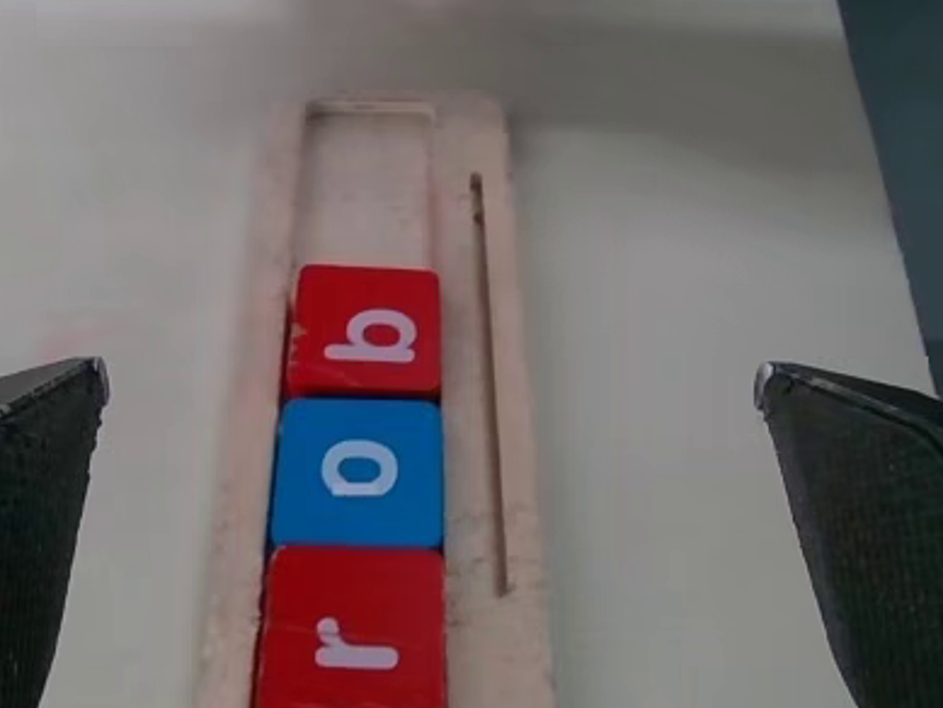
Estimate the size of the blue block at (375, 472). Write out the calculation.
Actual size: about 3.1 cm
Endpoints: (275, 472), (442, 472)
Size in pixels = 442 - 275 = 167 px
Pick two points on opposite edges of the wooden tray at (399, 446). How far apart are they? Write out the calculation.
Actual size: about 5.9 cm
Endpoints: (226, 446), (532, 446)
Size in pixels = 532 - 226 = 306 px
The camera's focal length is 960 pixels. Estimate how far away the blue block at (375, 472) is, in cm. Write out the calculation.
Depth = focal length * actual size / size in pixels = 960 * 3.1 / 167 = 17.8 cm
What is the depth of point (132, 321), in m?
0.212
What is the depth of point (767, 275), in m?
0.217
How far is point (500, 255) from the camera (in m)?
0.215
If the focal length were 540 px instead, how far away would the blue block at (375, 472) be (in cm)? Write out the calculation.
Depth = focal length * actual size / size in pixels = 540 * 3.1 / 167 = 10.0 cm
